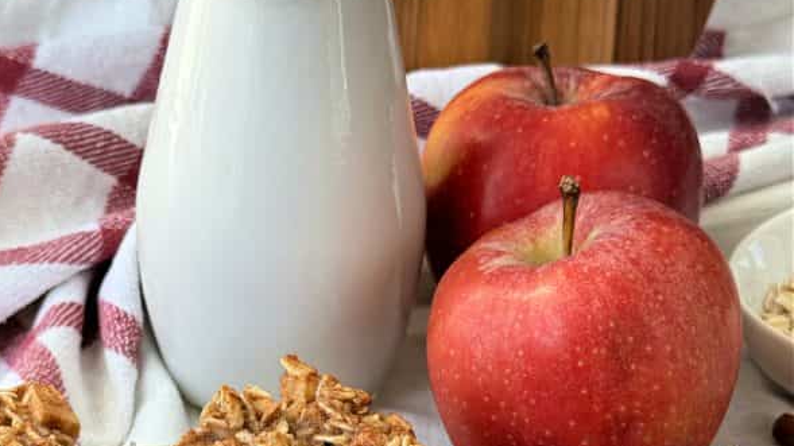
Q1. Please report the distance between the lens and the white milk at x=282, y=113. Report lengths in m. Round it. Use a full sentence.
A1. The distance from the camera to the white milk at x=282, y=113 is 0.69 meters.

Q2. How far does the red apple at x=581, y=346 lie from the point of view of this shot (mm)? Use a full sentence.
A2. The red apple at x=581, y=346 lies at roughly 677 millimeters from the camera.

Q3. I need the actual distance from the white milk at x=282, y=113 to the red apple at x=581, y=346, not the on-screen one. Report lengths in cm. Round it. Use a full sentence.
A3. A string stretched from the white milk at x=282, y=113 to the red apple at x=581, y=346 would measure 10 centimeters.

